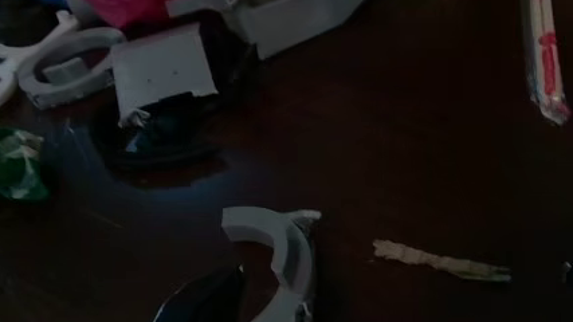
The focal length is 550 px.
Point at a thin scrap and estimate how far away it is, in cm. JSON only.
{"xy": [467, 269], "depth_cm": 18.5}
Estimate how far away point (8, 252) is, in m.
0.238
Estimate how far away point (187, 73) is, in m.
0.277
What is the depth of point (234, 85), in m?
0.283
